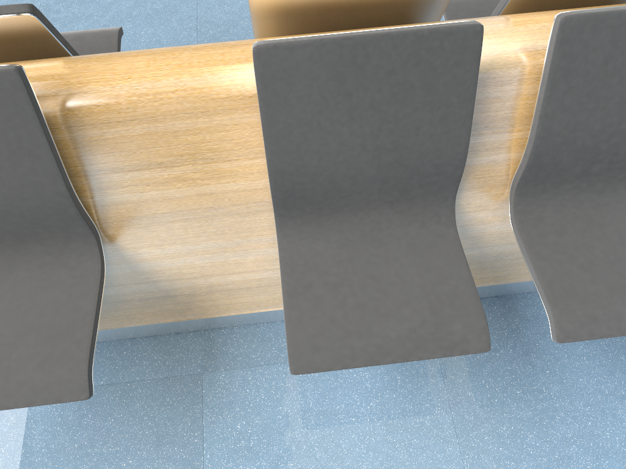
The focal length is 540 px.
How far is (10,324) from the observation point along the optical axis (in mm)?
1358

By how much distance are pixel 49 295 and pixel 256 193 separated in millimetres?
596

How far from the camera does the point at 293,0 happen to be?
1.26 m

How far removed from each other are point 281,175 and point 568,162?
0.74 metres

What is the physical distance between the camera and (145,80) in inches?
48.5

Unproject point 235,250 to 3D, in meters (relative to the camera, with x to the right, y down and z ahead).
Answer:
(-0.22, 0.05, 1.55)

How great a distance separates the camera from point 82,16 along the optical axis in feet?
8.25

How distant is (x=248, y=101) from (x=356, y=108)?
0.25 metres

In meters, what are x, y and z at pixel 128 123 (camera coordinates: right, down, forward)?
(-0.43, -0.26, 1.26)

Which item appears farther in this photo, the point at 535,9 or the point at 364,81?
the point at 535,9

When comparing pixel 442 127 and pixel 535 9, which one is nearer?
pixel 442 127

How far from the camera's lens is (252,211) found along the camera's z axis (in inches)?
57.8

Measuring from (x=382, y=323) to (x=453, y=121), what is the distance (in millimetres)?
510

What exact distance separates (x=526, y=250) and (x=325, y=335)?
59 centimetres

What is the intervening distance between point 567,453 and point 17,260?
1615mm

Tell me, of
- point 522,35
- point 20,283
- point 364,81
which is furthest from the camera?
point 20,283

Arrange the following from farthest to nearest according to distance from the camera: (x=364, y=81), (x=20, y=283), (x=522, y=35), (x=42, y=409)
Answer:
(x=42, y=409)
(x=20, y=283)
(x=522, y=35)
(x=364, y=81)

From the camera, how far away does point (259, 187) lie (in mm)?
1420

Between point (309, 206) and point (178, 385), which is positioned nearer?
point (309, 206)

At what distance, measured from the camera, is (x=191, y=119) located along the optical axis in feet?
4.18

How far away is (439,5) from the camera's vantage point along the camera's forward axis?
135 centimetres

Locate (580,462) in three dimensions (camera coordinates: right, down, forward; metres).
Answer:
(0.76, 0.65, 1.54)

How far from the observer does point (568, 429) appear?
1.58m
